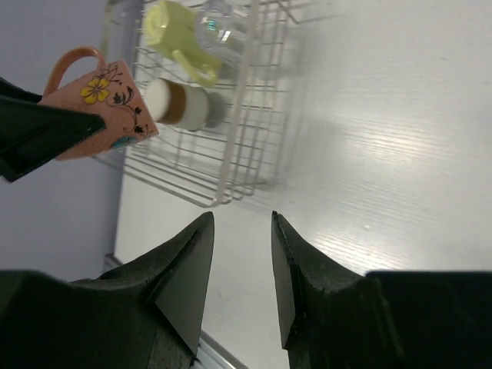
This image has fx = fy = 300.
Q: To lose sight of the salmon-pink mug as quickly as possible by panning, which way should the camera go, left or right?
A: right
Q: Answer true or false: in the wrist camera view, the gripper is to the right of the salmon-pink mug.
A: true
